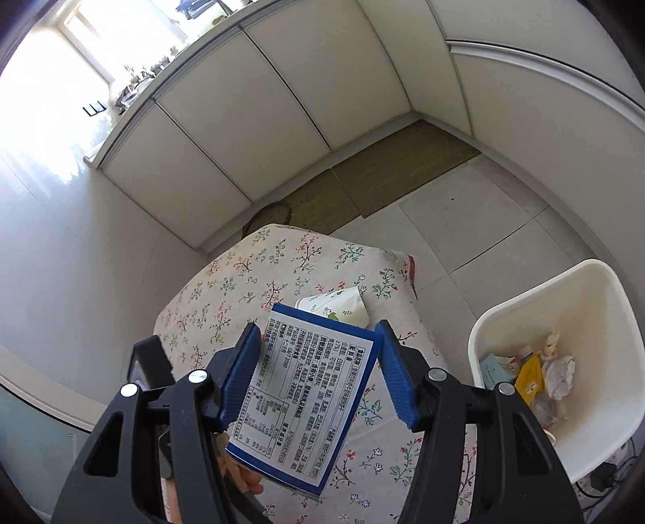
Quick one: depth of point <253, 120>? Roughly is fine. 77 cm
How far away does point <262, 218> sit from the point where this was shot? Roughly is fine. 108 cm
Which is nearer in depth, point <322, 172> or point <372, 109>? Point <372, 109>
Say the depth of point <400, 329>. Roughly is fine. 26 cm
